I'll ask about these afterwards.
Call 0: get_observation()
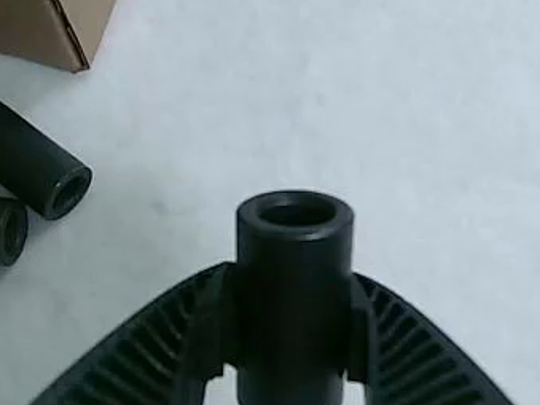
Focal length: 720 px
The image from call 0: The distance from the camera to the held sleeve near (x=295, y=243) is 12cm.
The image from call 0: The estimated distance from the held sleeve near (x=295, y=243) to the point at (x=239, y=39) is 12cm.
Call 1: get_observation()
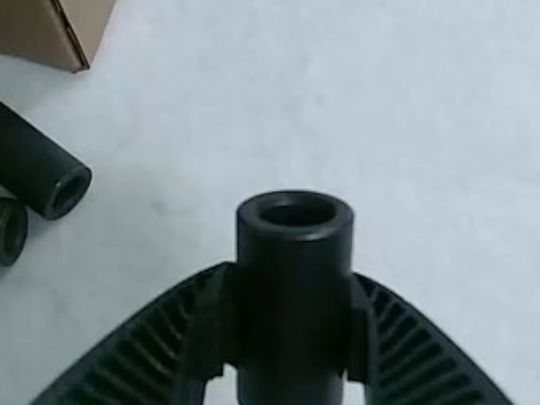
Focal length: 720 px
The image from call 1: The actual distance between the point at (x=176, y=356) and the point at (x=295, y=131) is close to 12cm.
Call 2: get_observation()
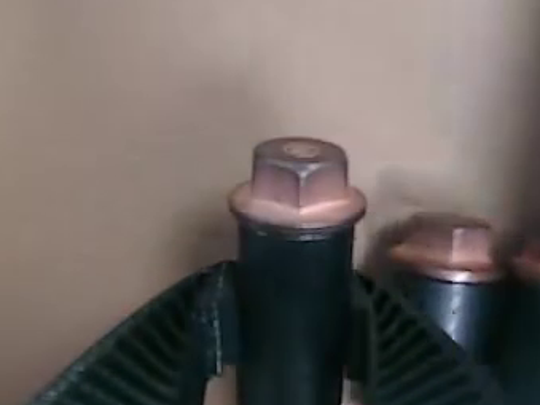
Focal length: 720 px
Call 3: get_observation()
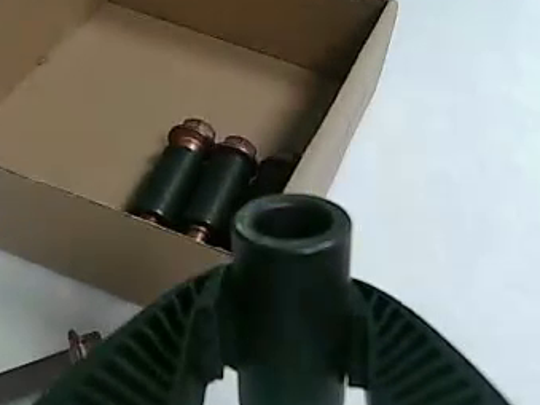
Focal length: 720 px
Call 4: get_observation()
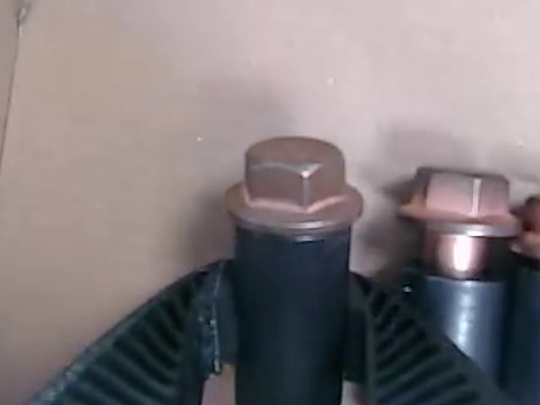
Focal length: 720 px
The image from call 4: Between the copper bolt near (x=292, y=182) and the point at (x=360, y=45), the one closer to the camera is the copper bolt near (x=292, y=182).
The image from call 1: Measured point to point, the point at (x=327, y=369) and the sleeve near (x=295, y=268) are 2cm apart.
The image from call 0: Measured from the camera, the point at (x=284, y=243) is 12cm away.
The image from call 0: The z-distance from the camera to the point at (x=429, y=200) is 21cm.
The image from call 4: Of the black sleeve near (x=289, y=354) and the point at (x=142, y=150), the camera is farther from the point at (x=142, y=150).
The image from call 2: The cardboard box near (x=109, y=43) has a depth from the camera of 16cm.
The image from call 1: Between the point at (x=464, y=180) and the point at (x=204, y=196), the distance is 8cm.
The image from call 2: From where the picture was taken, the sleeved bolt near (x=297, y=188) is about 12cm away.
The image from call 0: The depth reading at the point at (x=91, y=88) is 22cm.
